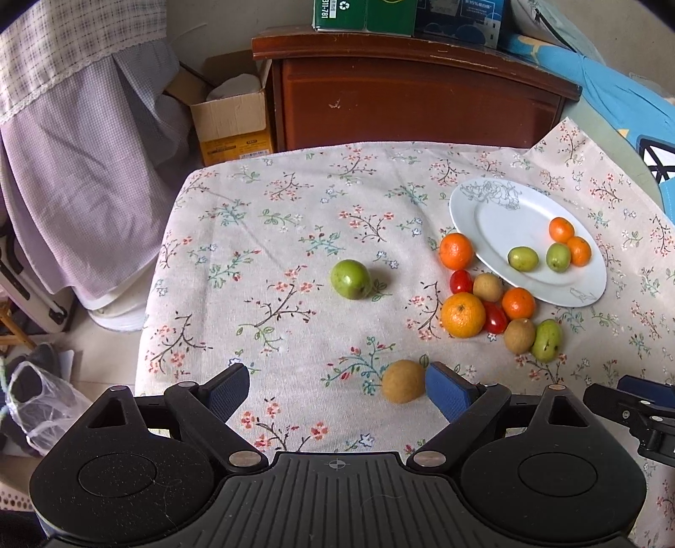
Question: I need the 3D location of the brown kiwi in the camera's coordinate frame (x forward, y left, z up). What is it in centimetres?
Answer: (18.4, -4.0, -5.5)

